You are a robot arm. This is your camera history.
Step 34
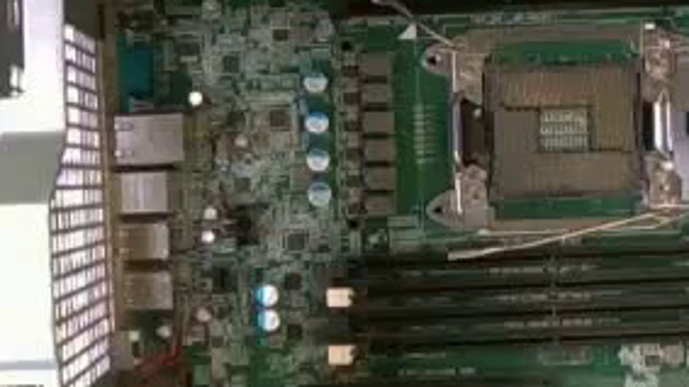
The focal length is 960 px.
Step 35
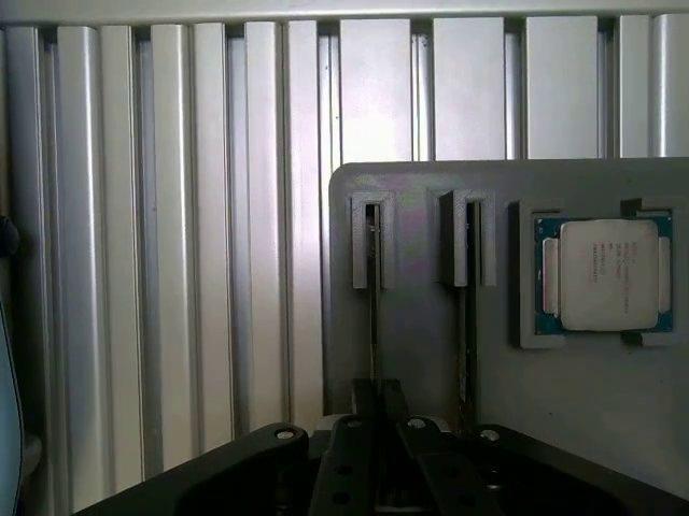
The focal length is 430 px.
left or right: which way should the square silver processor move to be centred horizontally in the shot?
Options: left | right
left
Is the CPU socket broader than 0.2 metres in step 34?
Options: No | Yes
No
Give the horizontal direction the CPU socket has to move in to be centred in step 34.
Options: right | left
left
